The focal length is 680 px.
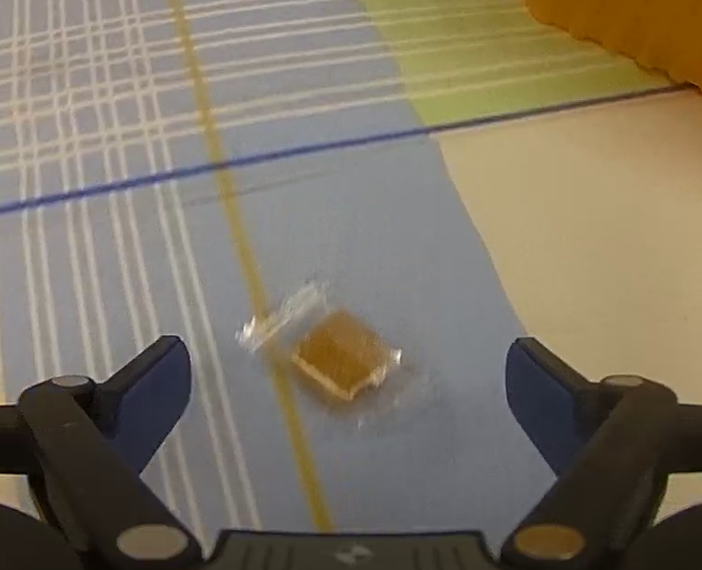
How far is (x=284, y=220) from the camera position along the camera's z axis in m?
0.20

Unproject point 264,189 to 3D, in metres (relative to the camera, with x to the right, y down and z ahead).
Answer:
(-0.027, -0.030, 0.210)

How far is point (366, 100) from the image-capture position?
0.23m

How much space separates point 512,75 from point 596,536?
8.36 inches

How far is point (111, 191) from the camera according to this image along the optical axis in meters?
0.20

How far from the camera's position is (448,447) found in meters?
0.18

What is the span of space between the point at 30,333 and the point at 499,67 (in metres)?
0.19

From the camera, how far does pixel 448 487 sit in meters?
0.17

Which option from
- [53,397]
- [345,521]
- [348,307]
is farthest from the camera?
[348,307]

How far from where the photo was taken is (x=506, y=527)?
0.17 metres

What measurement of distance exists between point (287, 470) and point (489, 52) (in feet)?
0.57

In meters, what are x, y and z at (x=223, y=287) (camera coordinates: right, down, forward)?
(-0.036, 0.001, 0.193)

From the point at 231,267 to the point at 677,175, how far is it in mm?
165

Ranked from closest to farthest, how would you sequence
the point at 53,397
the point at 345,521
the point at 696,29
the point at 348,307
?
1. the point at 53,397
2. the point at 345,521
3. the point at 348,307
4. the point at 696,29

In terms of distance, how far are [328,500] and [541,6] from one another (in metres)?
0.20

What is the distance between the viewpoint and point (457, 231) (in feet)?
0.69

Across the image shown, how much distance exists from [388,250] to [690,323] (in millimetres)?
103

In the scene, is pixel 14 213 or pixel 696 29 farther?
pixel 696 29

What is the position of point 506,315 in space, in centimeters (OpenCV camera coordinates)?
(4.6, 1.0, 19.9)

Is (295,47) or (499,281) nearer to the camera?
(499,281)

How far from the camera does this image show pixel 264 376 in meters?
0.18

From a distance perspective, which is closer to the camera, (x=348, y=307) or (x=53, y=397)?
(x=53, y=397)

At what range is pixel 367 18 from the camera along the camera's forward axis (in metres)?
0.25
